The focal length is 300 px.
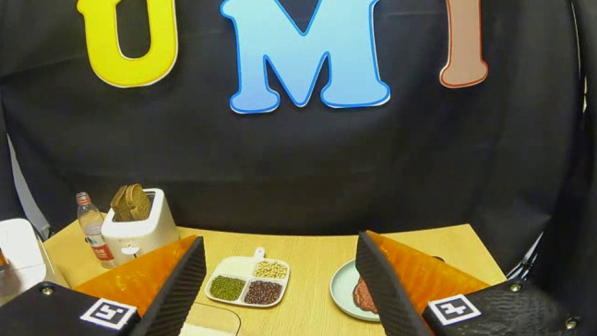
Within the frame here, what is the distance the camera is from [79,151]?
0.69m

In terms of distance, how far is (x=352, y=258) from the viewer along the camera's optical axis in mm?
612

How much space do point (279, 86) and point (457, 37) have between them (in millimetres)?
425

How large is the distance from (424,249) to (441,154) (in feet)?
0.82

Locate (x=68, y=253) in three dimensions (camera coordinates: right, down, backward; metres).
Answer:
(-0.574, 0.290, -0.566)

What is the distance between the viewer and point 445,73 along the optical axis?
0.57 m

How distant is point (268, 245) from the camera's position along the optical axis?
67.6cm

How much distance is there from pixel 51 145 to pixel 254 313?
2.507 feet

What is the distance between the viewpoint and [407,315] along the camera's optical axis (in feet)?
0.27

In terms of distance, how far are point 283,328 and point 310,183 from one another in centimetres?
36.9

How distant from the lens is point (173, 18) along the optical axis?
0.54 metres

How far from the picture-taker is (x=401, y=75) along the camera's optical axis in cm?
57.4

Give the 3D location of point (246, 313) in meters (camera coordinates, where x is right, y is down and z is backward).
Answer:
(-0.086, 0.308, -0.477)

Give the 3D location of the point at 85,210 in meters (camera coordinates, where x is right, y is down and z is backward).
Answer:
(-0.428, 0.124, -0.488)

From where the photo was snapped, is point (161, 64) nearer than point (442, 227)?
Yes

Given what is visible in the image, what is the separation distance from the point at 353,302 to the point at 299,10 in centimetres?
65.5

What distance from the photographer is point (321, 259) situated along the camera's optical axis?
2.021ft

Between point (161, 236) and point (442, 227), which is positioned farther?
point (442, 227)

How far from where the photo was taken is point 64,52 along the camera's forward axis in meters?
0.57

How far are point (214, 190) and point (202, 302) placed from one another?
0.31 m
